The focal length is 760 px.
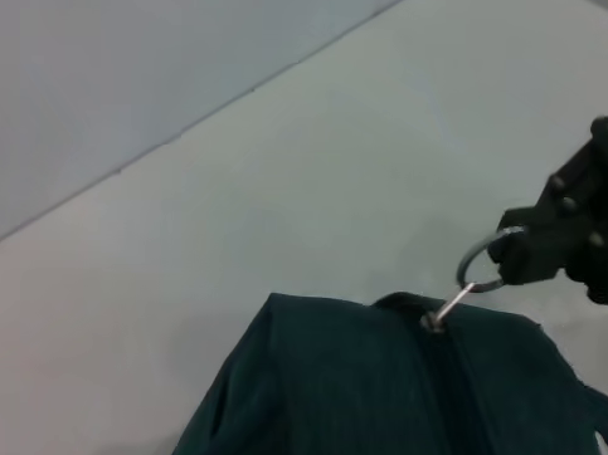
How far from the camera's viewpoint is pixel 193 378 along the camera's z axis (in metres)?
0.419

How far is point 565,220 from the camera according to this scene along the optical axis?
303 mm

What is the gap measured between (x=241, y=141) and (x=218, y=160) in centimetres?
2.6

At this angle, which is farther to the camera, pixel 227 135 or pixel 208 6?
pixel 227 135

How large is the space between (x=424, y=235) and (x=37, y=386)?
258mm

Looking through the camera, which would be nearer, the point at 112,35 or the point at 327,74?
the point at 112,35

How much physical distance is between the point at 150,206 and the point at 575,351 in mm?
282

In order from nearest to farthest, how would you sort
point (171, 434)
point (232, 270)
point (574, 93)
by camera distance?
point (171, 434) → point (232, 270) → point (574, 93)

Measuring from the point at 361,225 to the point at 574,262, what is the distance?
225 millimetres

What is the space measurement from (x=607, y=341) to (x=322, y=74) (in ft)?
0.965

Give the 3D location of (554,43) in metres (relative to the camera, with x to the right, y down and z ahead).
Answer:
(0.234, -0.173, 0.709)

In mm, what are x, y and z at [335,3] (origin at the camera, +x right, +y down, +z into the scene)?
(25, -178, 605)

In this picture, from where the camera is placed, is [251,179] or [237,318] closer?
[237,318]

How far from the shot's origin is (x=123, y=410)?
402mm

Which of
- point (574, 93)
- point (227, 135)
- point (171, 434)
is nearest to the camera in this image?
point (171, 434)

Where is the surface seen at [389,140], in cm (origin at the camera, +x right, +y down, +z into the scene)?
(6.5, -6.6, 57.7)

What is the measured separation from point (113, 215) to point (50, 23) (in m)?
0.137

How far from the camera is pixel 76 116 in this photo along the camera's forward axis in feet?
1.444

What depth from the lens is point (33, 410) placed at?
0.394 meters

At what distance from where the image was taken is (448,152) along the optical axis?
0.579 m

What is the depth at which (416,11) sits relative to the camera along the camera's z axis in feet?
2.296

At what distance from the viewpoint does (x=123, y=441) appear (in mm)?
391

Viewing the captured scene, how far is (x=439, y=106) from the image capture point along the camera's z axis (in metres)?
0.615
